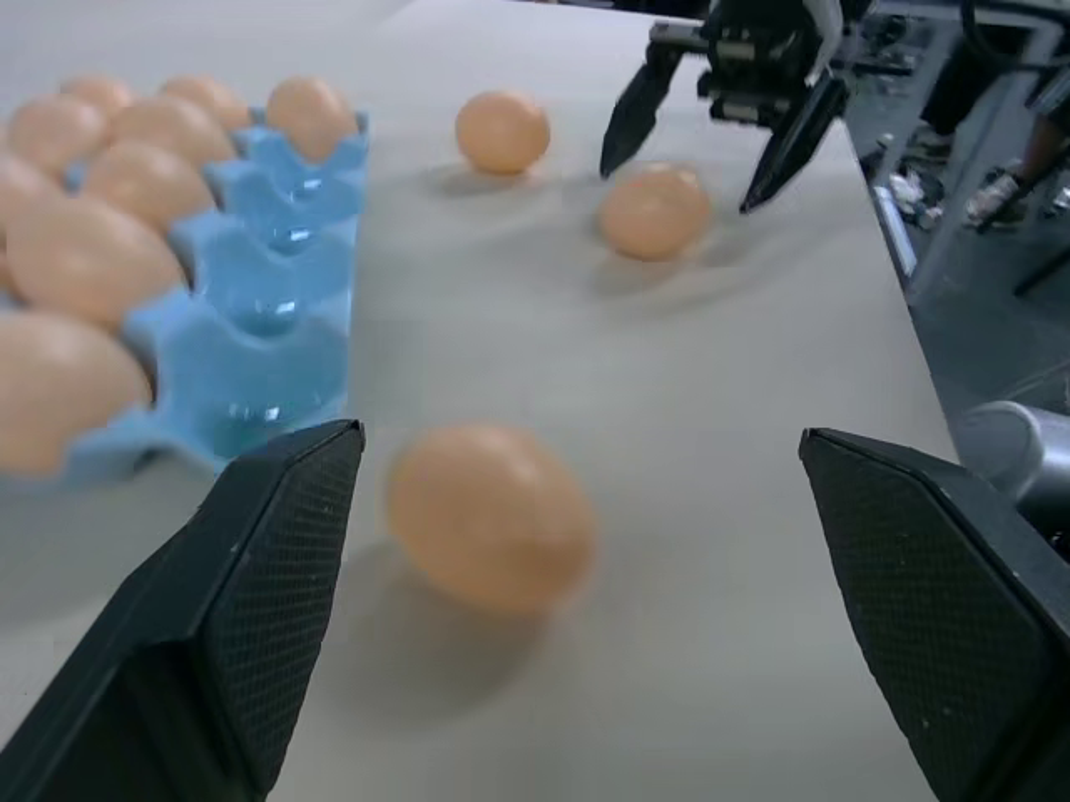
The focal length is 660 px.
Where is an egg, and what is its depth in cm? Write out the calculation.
Location: (489, 513)
Endpoints: (424, 433), (559, 601)
Span in pixels = sqrt((559 - 424)^2 + (601 - 433)^2) = 216 px
True span ≈ 4.7 cm
Depth = focal length * true span / span in pixels = 660 * 4.7 / 216 = 14.4 cm
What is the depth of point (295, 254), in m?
0.238
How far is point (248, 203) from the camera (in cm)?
23.9
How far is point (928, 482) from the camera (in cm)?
7.5
